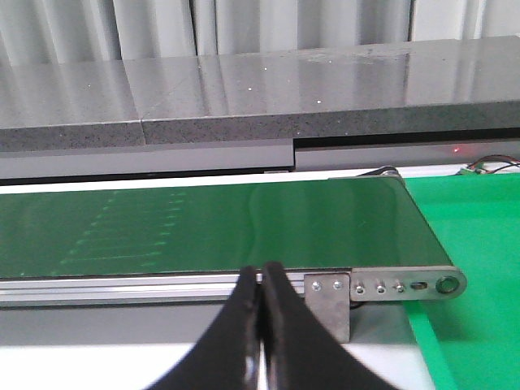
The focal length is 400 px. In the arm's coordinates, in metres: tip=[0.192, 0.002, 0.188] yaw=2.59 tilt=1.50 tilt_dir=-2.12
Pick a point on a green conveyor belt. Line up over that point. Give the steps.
Green conveyor belt: pixel (468, 333)
Spot straight below the gripper: below the picture
Error right in the picture: about 0.151 m
Error up in the picture: about 0.147 m
Picture right, in the arm's axes = (cos(yaw), sin(yaw)) = (cos(2.59), sin(2.59)) = (-0.852, 0.524)
Picture up, in the arm's axes = (-sin(yaw), cos(yaw)) = (-0.524, -0.852)
Move = error right * picture right + error up * picture up = 0.151 * (-0.852, 0.524) + 0.147 * (-0.524, -0.852) = (-0.206, -0.046) m
Goal = tip + move = (0.192, 0.002) + (-0.206, -0.046) = (-0.014, -0.044) m
Distance to move = sqrt((-0.206)^2 + (-0.046)^2) = 0.211 m
Lined up to begin with (within 0.02 m)? 0.211 >= 0.02, so no
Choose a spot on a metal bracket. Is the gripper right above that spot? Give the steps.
Metal bracket: pixel (327, 290)
Spot straight below the gripper: below the picture
Error right in the picture: about 0.041 m
Error up in the picture: about 0.145 m
Picture right, in the arm's axes = (cos(yaw), sin(yaw)) = (cos(2.59), sin(2.59)) = (-0.852, 0.524)
Picture up, in the arm's axes = (-sin(yaw), cos(yaw)) = (-0.524, -0.852)
Move = error right * picture right + error up * picture up = 0.041 * (-0.852, 0.524) + 0.145 * (-0.524, -0.852) = (-0.111, -0.102) m
Goal = tip + move = (0.192, 0.002) + (-0.111, -0.102) = (0.081, -0.100) m
Distance to move = sqrt((-0.111)^2 + (-0.102)^2) = 0.151 m
Lined up (within 0.02 m)? 0.151 >= 0.02, so no
